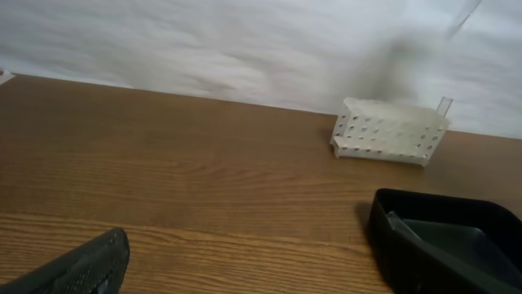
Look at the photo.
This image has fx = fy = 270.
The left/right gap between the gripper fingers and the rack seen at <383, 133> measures 203 millimeters to the right.
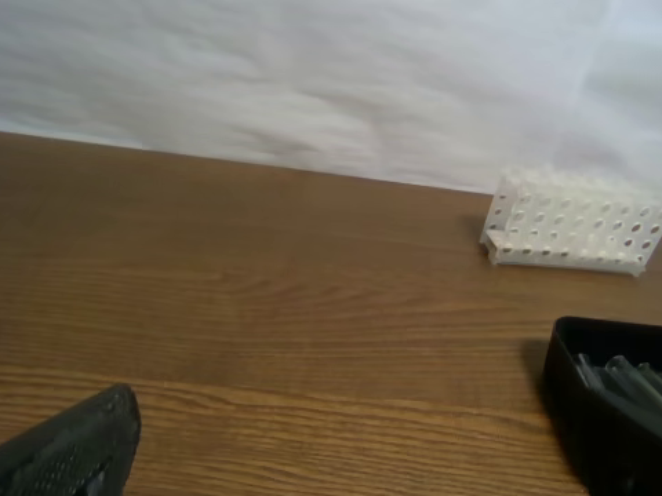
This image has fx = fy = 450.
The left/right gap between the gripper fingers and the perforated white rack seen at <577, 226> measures 210 millimeters to the right.
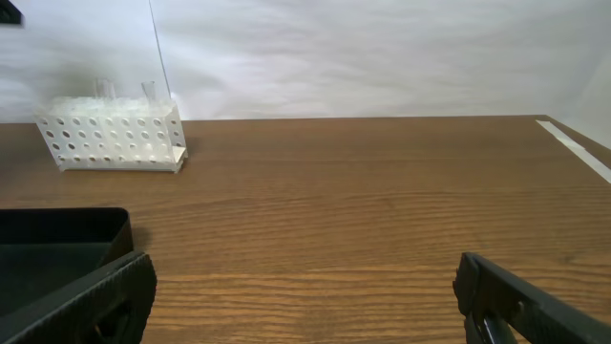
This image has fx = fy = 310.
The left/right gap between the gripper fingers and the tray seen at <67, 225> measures 255 millimeters to the left.
